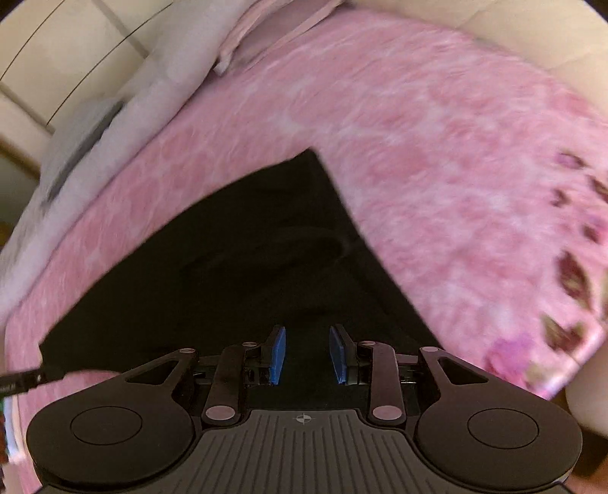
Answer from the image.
- So how far away from us is pixel (x=417, y=190) in this picture, in m?
- Looks like 0.294 m.
- I need to know which of pixel (x=357, y=263) and pixel (x=98, y=315) is farther from the camera.
- Pixel (x=98, y=315) is deeper.
- Which is further into the scene, pixel (x=253, y=114) or pixel (x=487, y=105)?
- I'd go with pixel (x=253, y=114).
- Distance from pixel (x=253, y=114) to pixel (x=417, y=190), in m?
- It comes to 0.352 m.
- Tell me how far into the scene pixel (x=93, y=308) sits, measured from the camera. In m, please.
- I'd say 0.438 m.
